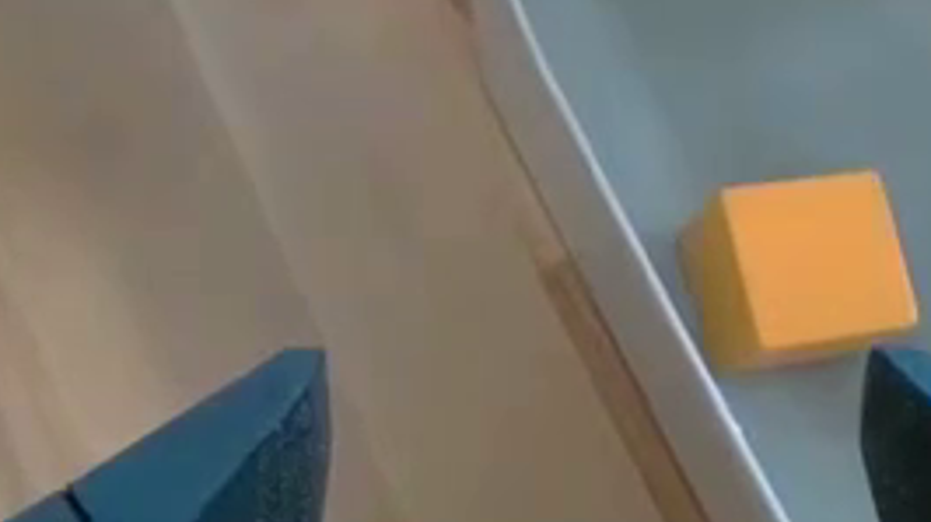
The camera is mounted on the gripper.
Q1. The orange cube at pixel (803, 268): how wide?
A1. ~1.5 inches

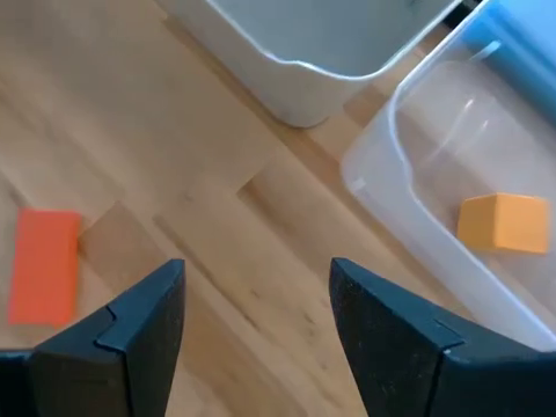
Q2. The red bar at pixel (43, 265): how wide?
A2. ~1.3 inches

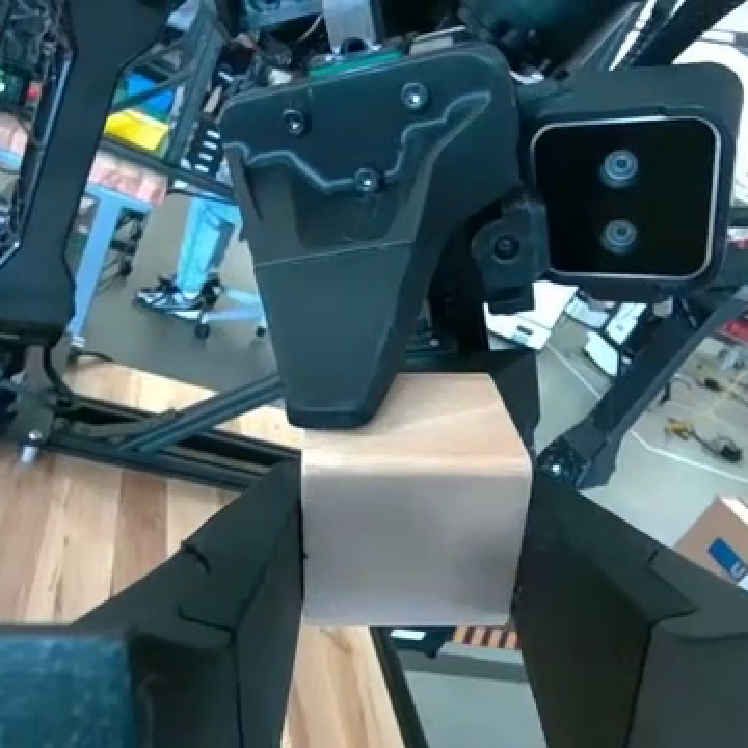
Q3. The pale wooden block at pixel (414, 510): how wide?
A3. ~1.2 inches

